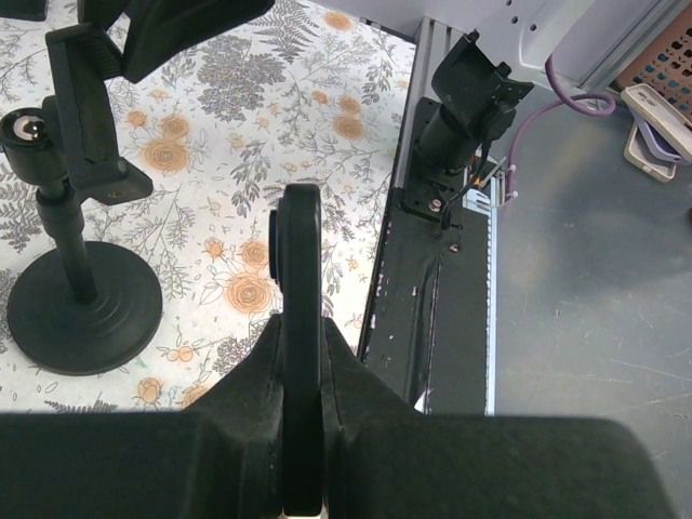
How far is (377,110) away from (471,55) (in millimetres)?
168

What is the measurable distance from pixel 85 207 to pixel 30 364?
148 mm

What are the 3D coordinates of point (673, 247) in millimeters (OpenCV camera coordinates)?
(436, -17, 651)

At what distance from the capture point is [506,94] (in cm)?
46.0

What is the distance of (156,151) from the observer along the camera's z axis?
45.8 cm

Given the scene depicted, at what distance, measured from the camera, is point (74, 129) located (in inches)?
7.27

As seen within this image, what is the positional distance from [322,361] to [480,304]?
416 millimetres

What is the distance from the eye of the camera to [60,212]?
0.784 ft

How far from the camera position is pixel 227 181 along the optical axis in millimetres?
469

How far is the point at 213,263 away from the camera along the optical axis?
41.7 cm

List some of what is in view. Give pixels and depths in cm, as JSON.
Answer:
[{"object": "stand", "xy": [68, 227], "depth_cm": 25.2}, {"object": "phone", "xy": [300, 277], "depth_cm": 9.2}]

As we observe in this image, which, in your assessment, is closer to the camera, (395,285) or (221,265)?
(221,265)

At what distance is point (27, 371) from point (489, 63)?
47.1 cm

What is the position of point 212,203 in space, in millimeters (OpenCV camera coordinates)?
(-132, -55, 449)

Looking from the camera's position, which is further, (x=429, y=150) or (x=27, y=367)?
(x=429, y=150)

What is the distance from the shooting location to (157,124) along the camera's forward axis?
0.48 meters

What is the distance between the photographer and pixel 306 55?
2.020 ft

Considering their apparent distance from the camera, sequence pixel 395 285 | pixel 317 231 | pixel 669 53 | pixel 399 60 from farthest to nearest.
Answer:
pixel 669 53 → pixel 399 60 → pixel 395 285 → pixel 317 231
